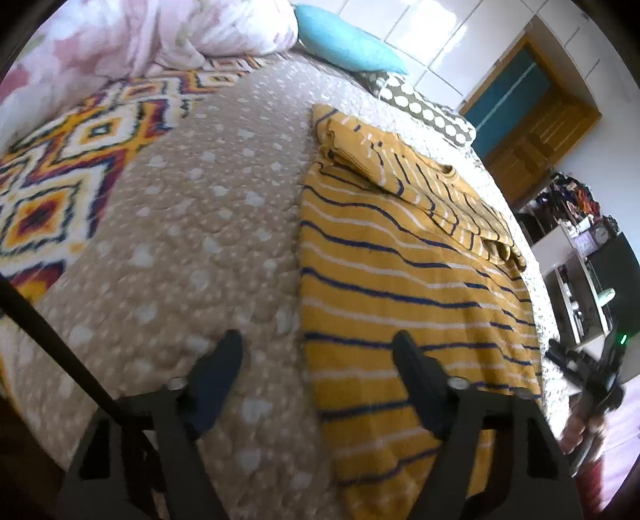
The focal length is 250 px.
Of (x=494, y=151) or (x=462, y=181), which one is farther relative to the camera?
(x=494, y=151)

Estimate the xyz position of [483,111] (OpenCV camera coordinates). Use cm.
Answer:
(212.5, -203.2, 214.6)

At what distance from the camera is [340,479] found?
0.320 feet

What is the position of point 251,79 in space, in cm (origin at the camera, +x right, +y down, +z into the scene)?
(-11.9, -33.4, 32.8)

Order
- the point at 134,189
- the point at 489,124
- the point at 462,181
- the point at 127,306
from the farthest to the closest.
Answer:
1. the point at 489,124
2. the point at 462,181
3. the point at 134,189
4. the point at 127,306

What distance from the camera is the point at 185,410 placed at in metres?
0.060

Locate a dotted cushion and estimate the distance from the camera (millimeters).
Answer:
(424,107), 612 millimeters

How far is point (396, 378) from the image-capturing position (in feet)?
0.471

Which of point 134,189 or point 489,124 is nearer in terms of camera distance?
point 134,189

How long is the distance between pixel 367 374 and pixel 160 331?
116 mm

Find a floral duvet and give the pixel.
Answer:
(132,44)

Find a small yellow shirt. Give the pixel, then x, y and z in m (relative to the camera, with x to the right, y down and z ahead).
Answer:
(403, 280), at (0.069, 0.010, 0.192)

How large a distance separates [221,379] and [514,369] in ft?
1.003

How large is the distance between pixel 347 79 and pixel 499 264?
722mm

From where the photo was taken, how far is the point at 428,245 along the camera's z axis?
0.244m

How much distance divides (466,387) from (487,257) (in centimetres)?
30.2

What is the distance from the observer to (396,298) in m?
0.181

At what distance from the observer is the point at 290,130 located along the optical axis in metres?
0.264

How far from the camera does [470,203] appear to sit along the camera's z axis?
329 millimetres

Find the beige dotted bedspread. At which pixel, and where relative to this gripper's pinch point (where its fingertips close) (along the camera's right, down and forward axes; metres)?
(192,224), offset (-0.084, -0.064, 0.017)

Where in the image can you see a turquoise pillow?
(348, 44)

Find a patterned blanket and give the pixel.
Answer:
[71, 160]

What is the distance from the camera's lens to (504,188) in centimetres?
222.4
